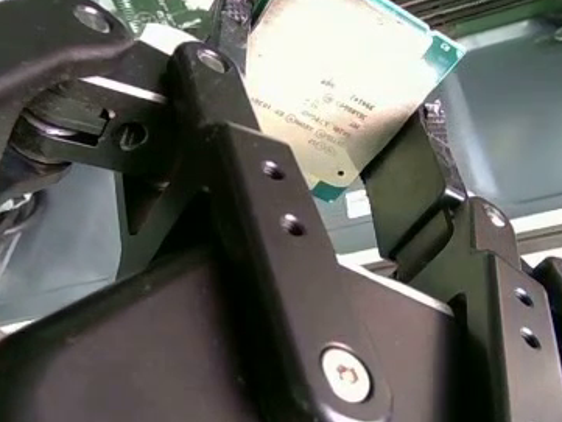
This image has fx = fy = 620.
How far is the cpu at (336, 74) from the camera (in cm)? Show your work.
Physical span ~ 4.4 cm
Endpoints: (259, 7), (397, 128)
Span in the image = sqrt((397 - 259)**2 + (128 - 7)**2) = 184 px
Distance = focal length * physical span / span in the image = 620 * 4.4 / 184 = 14.8 cm
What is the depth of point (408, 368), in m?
0.084
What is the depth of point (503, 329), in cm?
9.0
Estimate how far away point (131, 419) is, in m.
0.059
